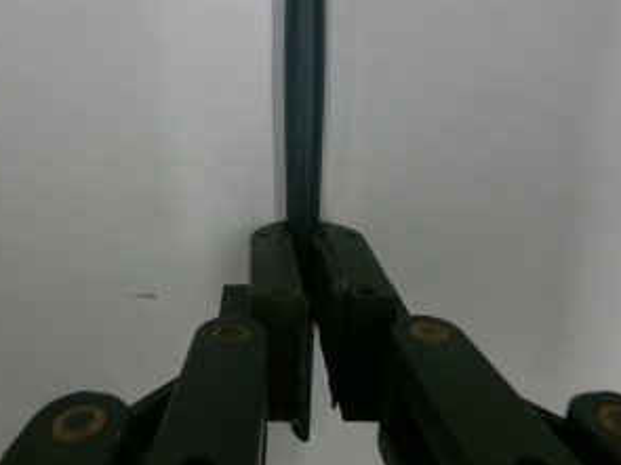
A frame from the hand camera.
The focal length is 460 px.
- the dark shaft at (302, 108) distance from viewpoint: 4 inches
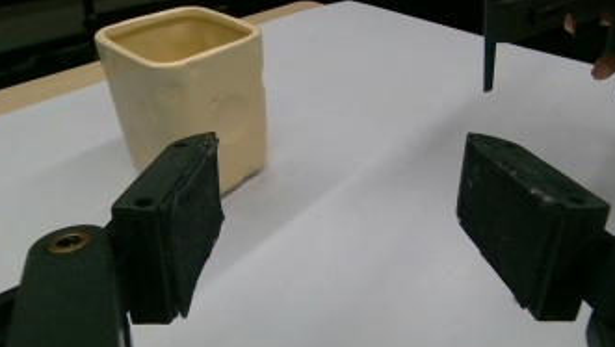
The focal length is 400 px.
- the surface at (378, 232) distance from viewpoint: 11 inches
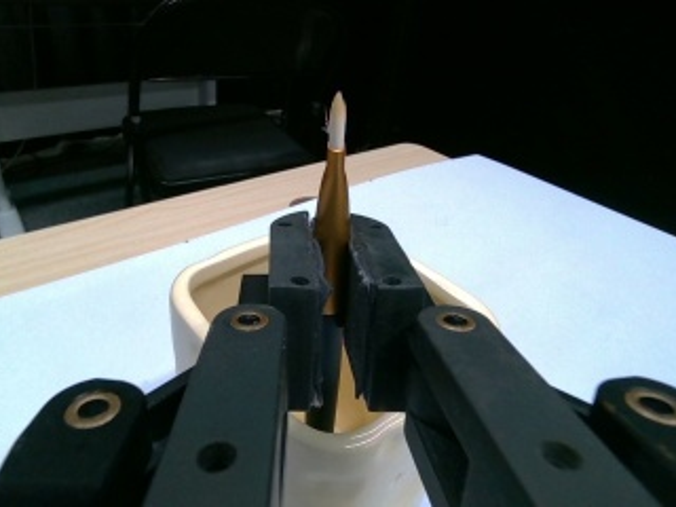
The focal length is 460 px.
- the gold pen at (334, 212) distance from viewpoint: 4 inches
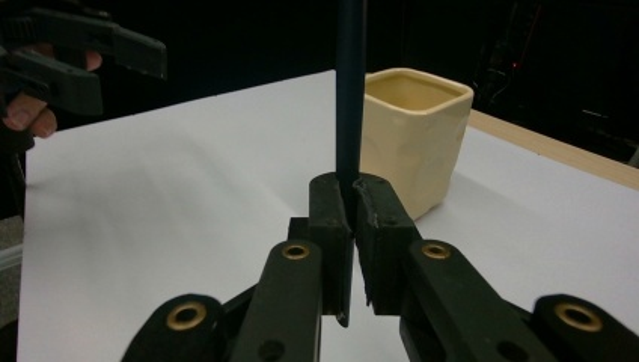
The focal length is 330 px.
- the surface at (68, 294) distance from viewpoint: 9 inches
